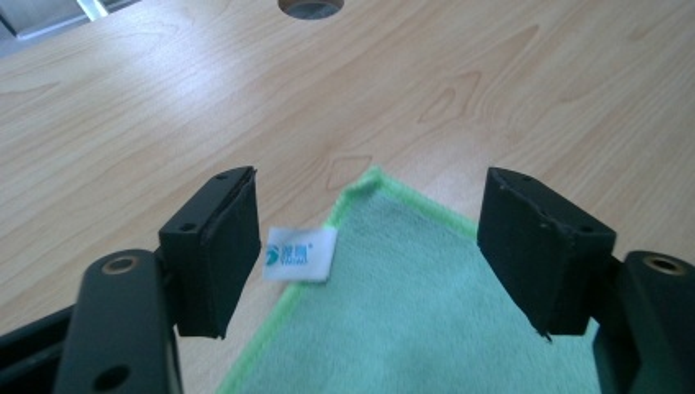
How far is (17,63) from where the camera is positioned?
22.2 centimetres

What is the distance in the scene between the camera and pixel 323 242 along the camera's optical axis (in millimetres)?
163

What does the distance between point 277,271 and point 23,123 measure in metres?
0.17

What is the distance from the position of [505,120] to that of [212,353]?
0.627ft

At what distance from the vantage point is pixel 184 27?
243mm

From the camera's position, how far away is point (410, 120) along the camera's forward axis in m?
0.20

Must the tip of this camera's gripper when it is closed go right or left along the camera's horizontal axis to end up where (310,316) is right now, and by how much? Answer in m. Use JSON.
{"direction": "left", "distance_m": 0.025}

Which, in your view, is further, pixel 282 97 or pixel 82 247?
pixel 282 97

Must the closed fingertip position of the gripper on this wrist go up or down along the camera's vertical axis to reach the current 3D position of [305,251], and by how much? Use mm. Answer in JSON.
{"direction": "down", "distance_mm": 23}

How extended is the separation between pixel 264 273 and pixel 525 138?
0.16 metres

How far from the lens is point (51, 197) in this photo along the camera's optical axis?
0.17 m

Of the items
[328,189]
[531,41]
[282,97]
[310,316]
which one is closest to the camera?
[310,316]

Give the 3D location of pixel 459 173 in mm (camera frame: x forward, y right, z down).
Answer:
(186, 59, -13)

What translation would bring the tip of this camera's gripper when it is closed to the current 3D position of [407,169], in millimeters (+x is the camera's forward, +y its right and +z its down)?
(75, 21, -16)

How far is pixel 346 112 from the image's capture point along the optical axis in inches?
8.11

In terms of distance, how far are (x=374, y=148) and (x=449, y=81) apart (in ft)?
0.24

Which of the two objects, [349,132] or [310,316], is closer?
[310,316]

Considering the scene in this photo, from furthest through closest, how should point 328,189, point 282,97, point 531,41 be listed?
1. point 531,41
2. point 282,97
3. point 328,189

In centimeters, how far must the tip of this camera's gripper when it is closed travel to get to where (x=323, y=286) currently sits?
6.1

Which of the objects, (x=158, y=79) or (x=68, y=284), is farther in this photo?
(x=158, y=79)

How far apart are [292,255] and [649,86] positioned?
243mm

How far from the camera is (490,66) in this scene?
0.749 ft

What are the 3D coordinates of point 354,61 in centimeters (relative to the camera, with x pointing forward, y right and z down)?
(22.8, 0.5, -8.7)

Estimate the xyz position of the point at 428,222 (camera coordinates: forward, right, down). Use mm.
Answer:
(171, 39, 12)

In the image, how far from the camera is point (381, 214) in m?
0.17

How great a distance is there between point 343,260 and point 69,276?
121 mm

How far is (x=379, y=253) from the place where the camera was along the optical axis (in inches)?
6.42
